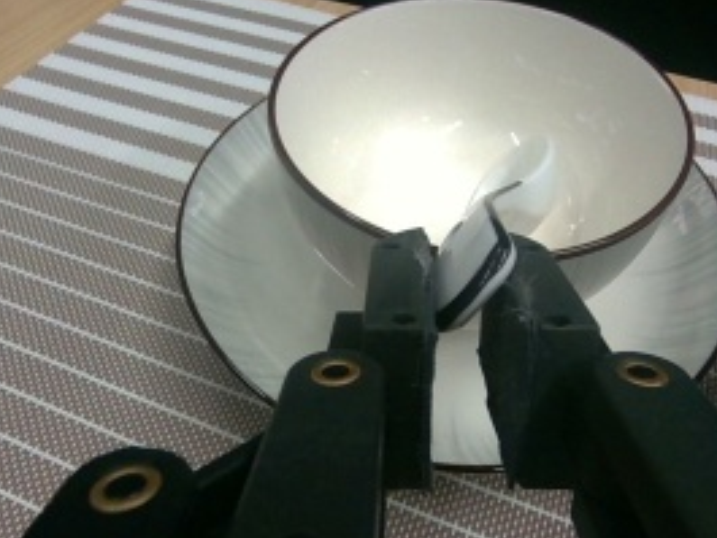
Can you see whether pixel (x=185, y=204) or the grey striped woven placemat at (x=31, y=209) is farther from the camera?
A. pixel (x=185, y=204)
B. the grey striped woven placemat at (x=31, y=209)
B
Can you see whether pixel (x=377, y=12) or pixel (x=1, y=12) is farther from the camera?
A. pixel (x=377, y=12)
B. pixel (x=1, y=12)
B
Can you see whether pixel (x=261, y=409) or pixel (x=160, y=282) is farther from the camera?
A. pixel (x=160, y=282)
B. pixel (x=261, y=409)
A
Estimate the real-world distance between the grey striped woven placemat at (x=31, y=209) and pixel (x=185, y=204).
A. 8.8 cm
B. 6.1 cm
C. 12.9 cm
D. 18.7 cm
A
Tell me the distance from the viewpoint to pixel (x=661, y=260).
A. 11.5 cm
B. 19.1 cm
B
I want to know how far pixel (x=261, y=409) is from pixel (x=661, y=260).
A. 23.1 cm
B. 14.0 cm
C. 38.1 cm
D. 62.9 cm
B
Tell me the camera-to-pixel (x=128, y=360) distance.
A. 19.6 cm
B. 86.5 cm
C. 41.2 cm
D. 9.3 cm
A
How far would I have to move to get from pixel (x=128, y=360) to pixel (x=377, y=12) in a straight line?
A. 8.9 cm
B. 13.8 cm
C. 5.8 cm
B
